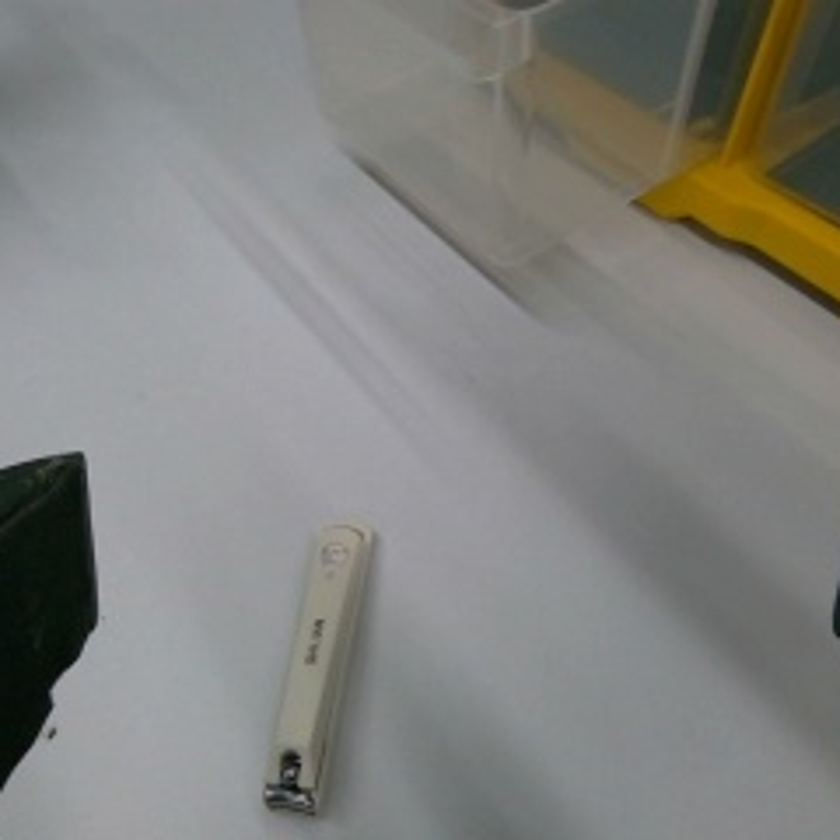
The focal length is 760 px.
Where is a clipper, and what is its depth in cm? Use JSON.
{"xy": [323, 673], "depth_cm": 17.5}
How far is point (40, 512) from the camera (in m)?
0.08
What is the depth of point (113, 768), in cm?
17.6
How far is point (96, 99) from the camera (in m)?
0.34
